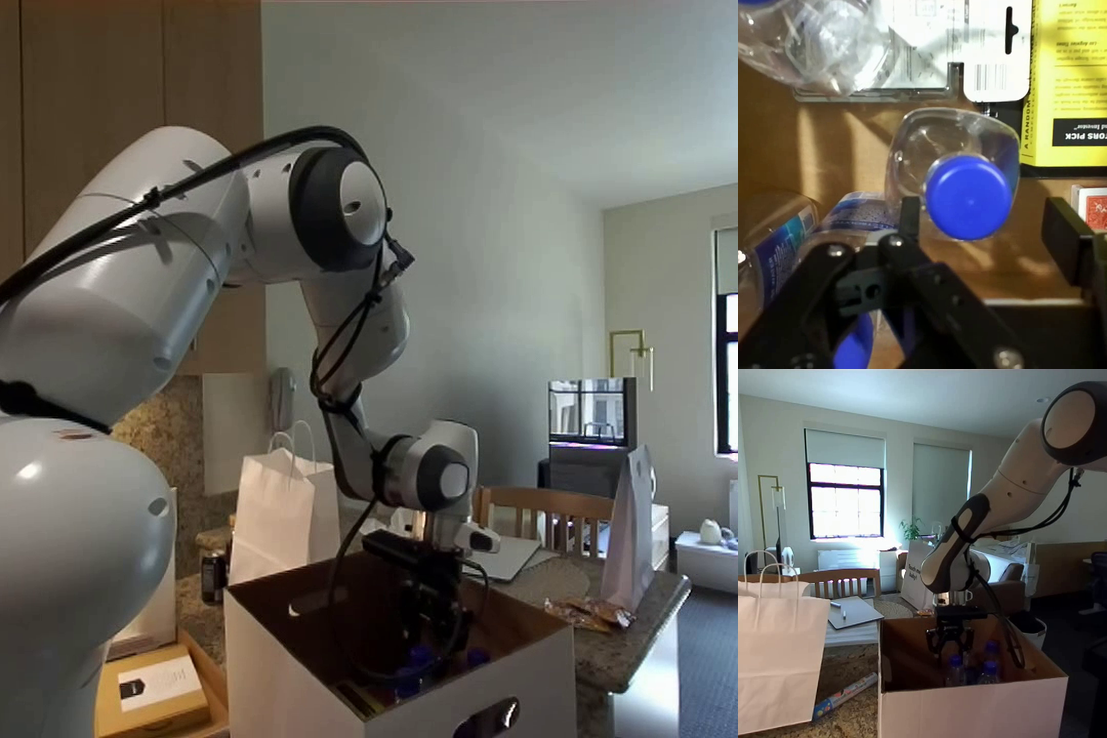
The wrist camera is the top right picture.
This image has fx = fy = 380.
more remote of the spot at x=846, y=257 and the spot at x=768, y=183:
The spot at x=768, y=183
more remote of the spot at x=958, y=317 and the spot at x=825, y=143:
The spot at x=825, y=143
the spot at x=894, y=43 camera depth:
27.1 cm
the spot at x=1079, y=139 → the spot at x=846, y=257 length:
20.7 cm
the spot at x=1079, y=139 depth estimate:
26.3 cm
range to the spot at x=1098, y=19:
25.1 cm
spatial distance the spot at x=958, y=317 to the spot at x=1098, y=19:
24.4 cm
3D dist the spot at x=768, y=183 to the spot at x=894, y=43:
15.3 cm
